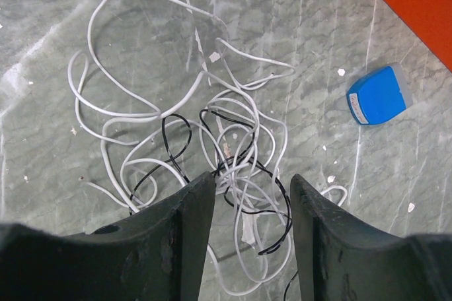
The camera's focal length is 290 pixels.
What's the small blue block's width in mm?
56
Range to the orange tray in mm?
242
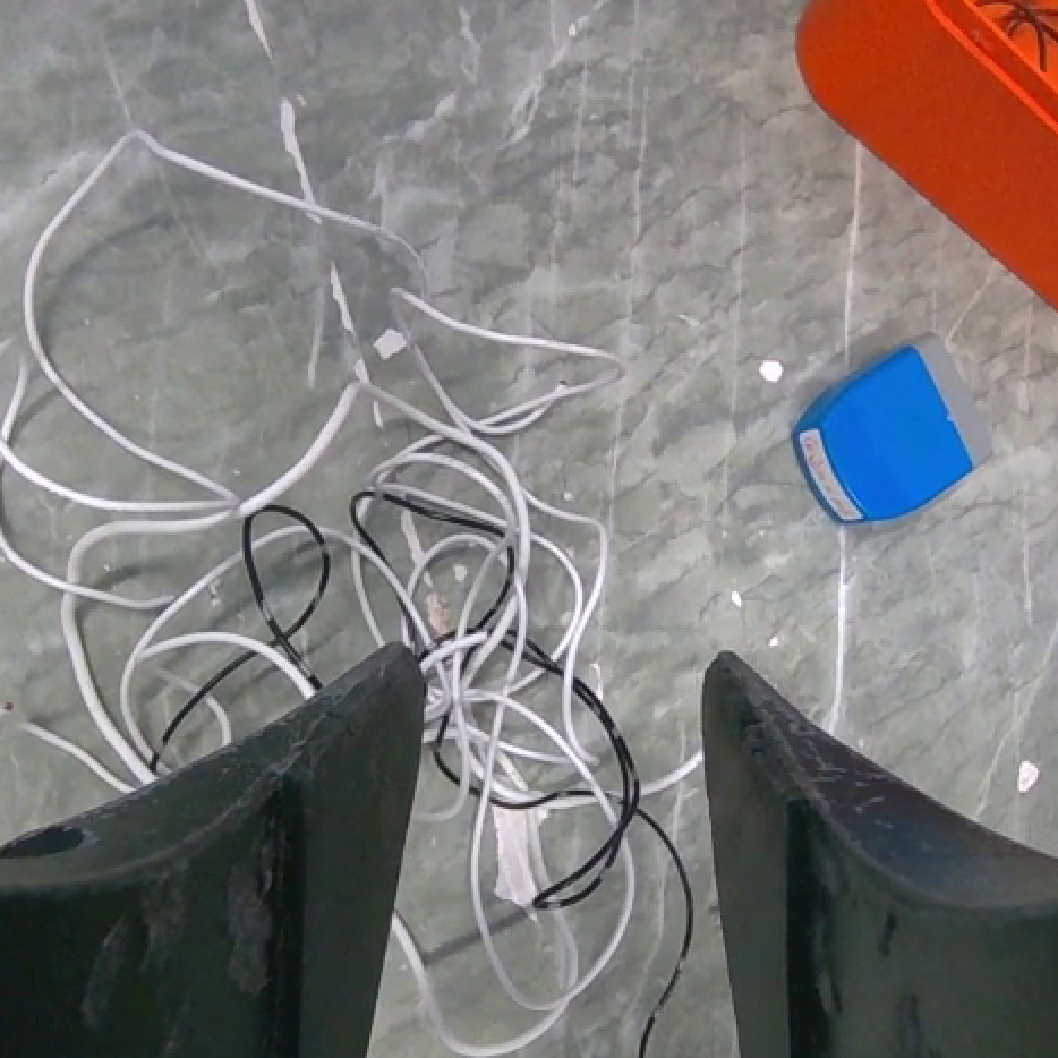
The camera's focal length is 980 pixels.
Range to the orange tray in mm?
275
